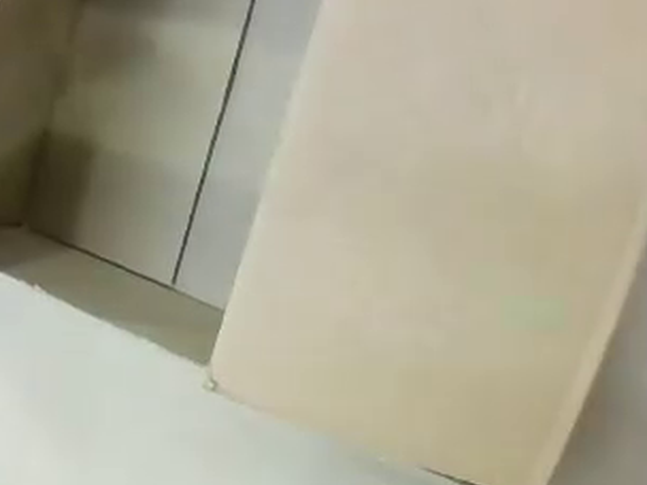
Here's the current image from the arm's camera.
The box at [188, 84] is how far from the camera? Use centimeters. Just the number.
42.2

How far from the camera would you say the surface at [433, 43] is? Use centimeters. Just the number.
23.6

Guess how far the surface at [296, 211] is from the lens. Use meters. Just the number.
0.248

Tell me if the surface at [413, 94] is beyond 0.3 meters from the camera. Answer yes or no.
no

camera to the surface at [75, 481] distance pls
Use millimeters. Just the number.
353

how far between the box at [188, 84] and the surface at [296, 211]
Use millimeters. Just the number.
203

